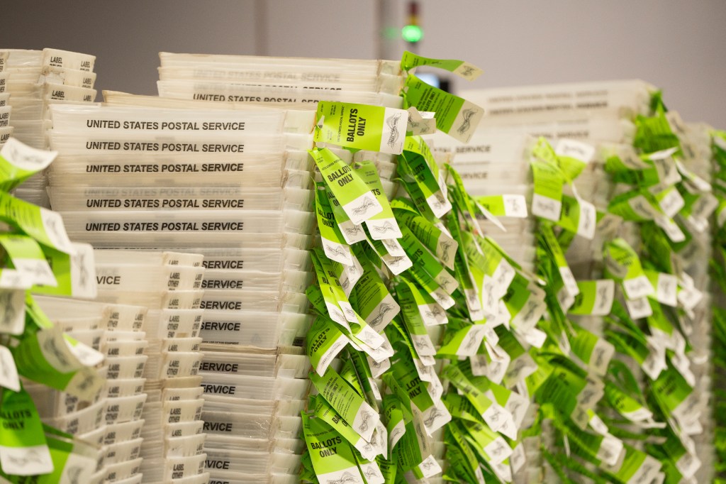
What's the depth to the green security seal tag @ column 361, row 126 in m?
about 2.42 meters

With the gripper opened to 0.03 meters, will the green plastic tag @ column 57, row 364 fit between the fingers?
no

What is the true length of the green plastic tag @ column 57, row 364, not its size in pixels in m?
about 0.13 meters

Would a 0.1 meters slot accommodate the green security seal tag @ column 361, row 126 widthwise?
yes

